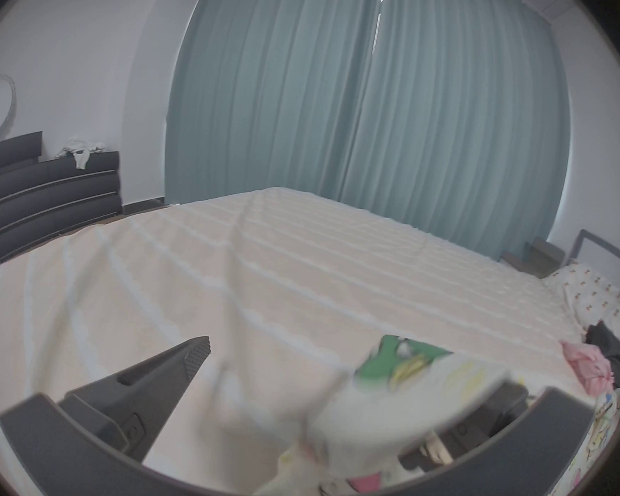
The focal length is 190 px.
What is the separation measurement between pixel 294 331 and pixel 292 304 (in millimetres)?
41

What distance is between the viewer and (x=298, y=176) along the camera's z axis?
114.4 cm

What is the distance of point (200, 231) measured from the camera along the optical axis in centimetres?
31.8

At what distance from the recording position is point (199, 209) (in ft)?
1.420

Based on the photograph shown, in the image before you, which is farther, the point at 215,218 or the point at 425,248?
the point at 425,248

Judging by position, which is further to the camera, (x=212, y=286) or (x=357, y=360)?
(x=212, y=286)

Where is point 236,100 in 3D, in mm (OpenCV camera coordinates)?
(-509, -1063, 1039)

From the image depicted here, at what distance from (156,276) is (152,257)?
52 mm

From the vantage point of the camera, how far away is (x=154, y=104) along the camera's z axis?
100.7 cm

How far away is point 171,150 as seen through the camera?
4.291 feet

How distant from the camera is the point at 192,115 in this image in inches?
44.96

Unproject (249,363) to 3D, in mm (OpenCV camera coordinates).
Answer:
(-48, 94, 130)

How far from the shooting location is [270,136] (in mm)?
1092

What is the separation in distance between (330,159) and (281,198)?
0.513 metres

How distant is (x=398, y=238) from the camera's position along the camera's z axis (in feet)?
1.938

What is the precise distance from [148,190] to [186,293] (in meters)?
1.887

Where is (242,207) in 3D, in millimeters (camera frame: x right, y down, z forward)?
(-194, -118, 506)

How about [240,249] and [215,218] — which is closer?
[240,249]

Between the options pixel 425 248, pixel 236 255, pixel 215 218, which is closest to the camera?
pixel 236 255

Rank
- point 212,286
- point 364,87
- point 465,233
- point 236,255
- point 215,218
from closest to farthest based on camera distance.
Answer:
point 212,286 → point 236,255 → point 215,218 → point 364,87 → point 465,233

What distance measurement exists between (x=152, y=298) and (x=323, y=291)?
20.9 cm

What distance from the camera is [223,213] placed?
0.438m

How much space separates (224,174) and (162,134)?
84.9cm
